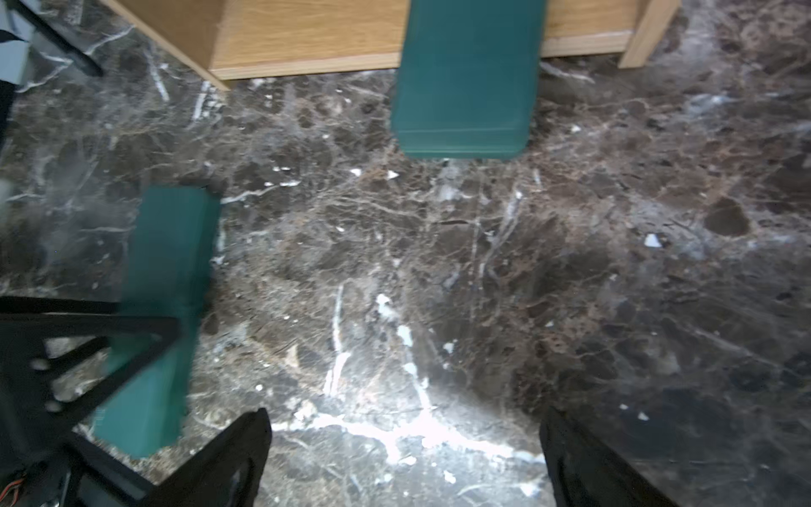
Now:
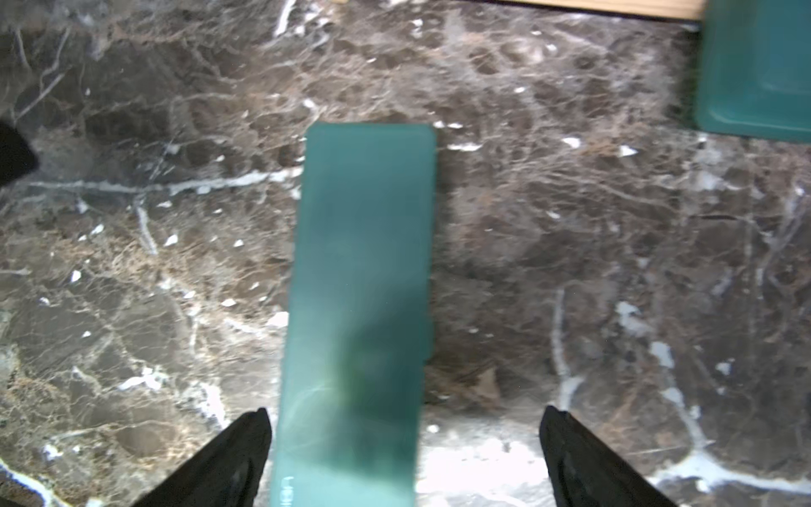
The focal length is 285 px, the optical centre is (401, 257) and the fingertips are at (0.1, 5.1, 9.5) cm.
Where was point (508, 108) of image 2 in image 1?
[317, 151]
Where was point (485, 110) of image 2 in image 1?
[303, 154]
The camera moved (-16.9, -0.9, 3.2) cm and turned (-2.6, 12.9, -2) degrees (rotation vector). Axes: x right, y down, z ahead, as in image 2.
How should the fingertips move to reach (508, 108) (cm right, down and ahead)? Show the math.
Same point in image 1: (317, 151)
Lens distortion: small
Without the rotation = (317, 151) rotated by (2.6, -12.9, 2) degrees = (243, 120)
Parallax in x = 243 - 508 = -265 px
Pixels from centre = 243 - 401 = -158 px
Depth = (focal length * move right - pixels from centre * move ahead) / parallax = (285 * (-16.9) - (-158) * 3.2) / (-265) = (-4816.5 - (-505.6)) / (-265) = -4310.9 / (-265) = 16.3 cm
Right of the camera ≈ 6.1 cm
Down from the camera ≈ -8.0 cm
Offset = (right, down, depth) - fingertips = (6.1, -8.0, 16.3) - (0.1, 5.1, 9.5) = (6.0, -13.1, 6.8) cm
Is that point where the fingertips would close? no
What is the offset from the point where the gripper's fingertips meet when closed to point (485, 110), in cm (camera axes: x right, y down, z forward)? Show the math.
Same point in image 1: (303, 154)
Lens distortion: small
Without the rotation = (303, 154) rotated by (2.6, -12.9, 2) degrees = (226, 121)
Parallax in x = 226 - 485 = -259 px
Pixels from centre = 226 - 401 = -175 px
Depth = (focal length * move right - pixels from centre * move ahead) / parallax = (285 * (-16.9) - (-175) * 3.2) / (-259) = (-4816.5 - (-560)) / (-259) = -4256.5 / (-259) = 16.4 cm
Right of the camera ≈ 4.8 cm
Down from the camera ≈ -7.9 cm
Offset = (right, down, depth) - fingertips = (4.8, -7.9, 16.4) - (0.1, 5.1, 9.5) = (4.7, -13.0, 6.9) cm
Is that point where the fingertips would close? no
